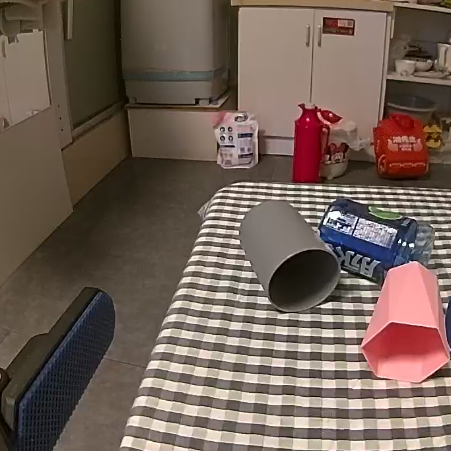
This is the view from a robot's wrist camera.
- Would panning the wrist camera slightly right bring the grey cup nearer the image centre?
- Yes
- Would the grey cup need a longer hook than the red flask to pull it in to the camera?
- No
